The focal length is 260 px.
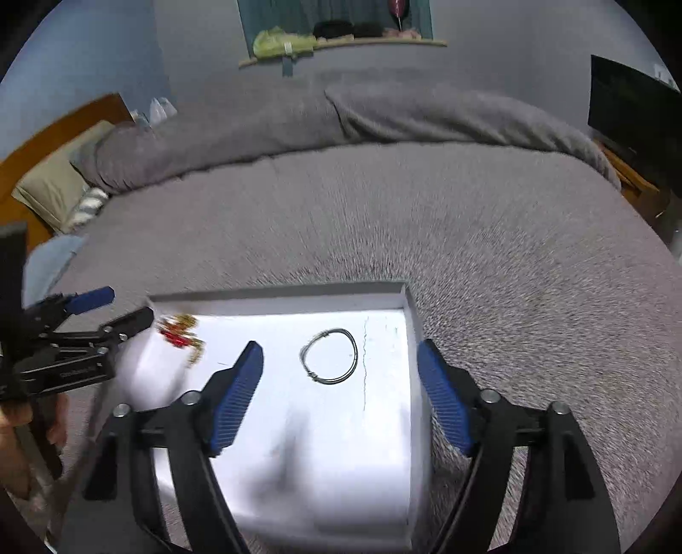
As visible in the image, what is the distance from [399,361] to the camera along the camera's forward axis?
0.190 m

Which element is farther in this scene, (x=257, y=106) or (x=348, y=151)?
(x=257, y=106)

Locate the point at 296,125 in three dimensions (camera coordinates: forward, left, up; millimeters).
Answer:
(530, 97, 358)

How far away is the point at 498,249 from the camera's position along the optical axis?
254 mm

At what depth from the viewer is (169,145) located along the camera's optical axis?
62.7cm

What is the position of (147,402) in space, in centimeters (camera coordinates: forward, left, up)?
(19.3, 19.4, -12.5)

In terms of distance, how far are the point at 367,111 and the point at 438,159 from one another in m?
0.200

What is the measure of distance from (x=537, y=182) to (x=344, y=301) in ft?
1.354

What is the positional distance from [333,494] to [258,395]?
9.8cm

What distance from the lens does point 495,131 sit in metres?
0.446

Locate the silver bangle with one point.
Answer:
(329,356)

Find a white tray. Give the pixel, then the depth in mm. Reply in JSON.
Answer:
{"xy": [408, 315], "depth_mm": 198}

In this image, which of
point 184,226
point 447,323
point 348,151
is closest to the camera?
point 447,323

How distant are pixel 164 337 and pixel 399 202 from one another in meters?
0.345

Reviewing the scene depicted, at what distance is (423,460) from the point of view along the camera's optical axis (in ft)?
0.385

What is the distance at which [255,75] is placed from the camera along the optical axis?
1.528 meters

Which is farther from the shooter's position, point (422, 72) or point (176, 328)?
point (422, 72)

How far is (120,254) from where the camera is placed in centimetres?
40.6

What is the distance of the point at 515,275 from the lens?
22.5 centimetres
